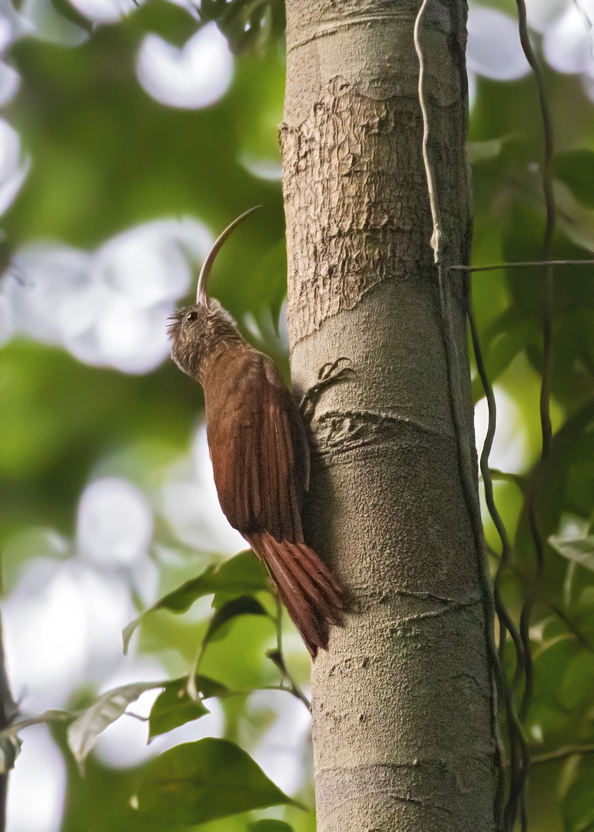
The camera is separated from the brown bird clinging to trunk @ (x=256, y=454) by 54.8 cm.
From the lens, the green leaf @ (x=204, y=783) is about 71.3 cm away.
Looking at point (x=385, y=132) and point (x=573, y=195), the one further back is point (x=573, y=195).
The 3D distance between point (x=385, y=132) and the green leaf @ (x=204, y=783) comes to 41.0 cm.
Point (x=331, y=201) has a depth from the camera of 55.0 cm.
Looking through the camera, point (x=275, y=283) is about 83.5 cm away.
A string stretched from the brown bird clinging to trunk @ (x=256, y=454) to point (x=331, y=201) would measure 12.6 cm.
